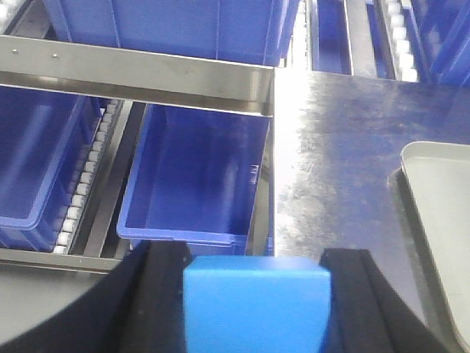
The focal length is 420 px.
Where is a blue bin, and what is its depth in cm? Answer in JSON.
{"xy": [249, 31], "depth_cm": 55.6}
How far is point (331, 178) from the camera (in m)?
0.45
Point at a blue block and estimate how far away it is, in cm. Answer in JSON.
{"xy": [257, 310], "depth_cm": 9.2}
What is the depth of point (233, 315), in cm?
9.2
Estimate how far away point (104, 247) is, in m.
1.04
